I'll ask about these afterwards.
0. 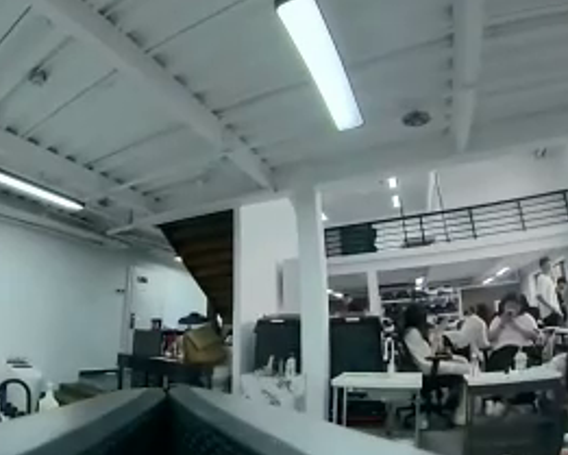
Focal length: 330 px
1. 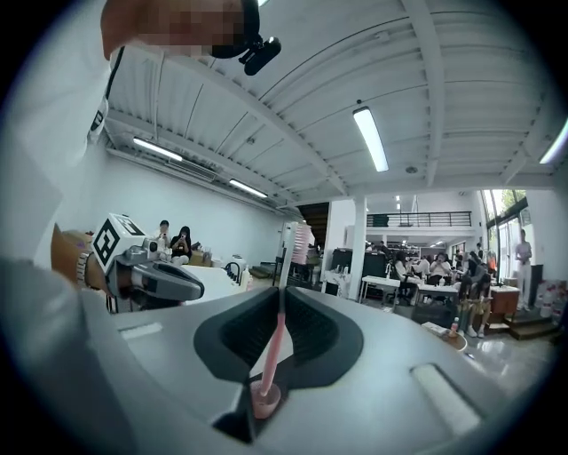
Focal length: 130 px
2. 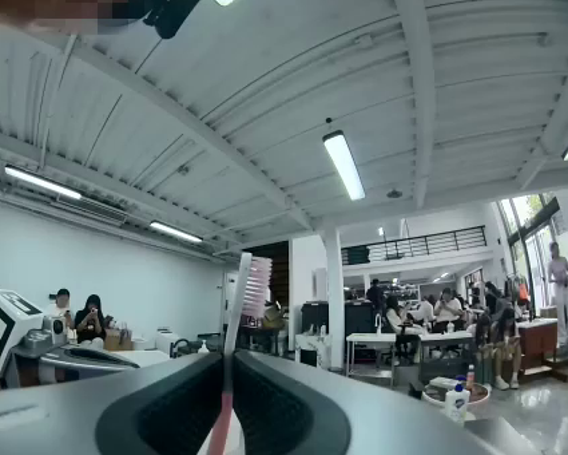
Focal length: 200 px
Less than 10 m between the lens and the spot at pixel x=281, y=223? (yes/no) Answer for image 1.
Yes
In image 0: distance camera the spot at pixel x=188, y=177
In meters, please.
3.69
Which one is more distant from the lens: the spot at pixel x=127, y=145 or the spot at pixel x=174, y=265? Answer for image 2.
spot at pixel x=174, y=265
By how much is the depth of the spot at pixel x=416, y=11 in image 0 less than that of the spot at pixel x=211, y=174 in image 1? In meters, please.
1.47
